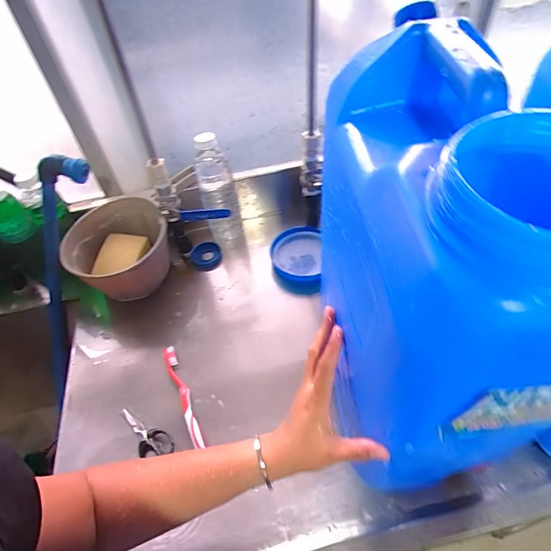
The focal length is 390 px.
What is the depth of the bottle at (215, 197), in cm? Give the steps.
Edge pixels: (204, 132), (231, 248)
Actual span ~ 21.8 cm
Span in the image = sqrt((231 - 204)**2 + (248 - 132)**2) = 119 px
Depth = focal length * actual span / span in the image = 390 * 21.8 / 119 = 71.4 cm
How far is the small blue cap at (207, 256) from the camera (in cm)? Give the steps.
Edge pixels: (189, 257), (222, 257)
Actual span ~ 6.4 cm
Span in the image = 222 - 189 = 33 px
Depth = focal length * actual span / span in the image = 390 * 6.4 / 33 = 75.6 cm
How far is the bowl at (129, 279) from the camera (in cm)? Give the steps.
Edge pixels: (59, 248), (168, 248)
Actual span ~ 19.7 cm
Span in the image = 168 - 59 = 109 px
Depth = focal length * actual span / span in the image = 390 * 19.7 / 109 = 70.5 cm
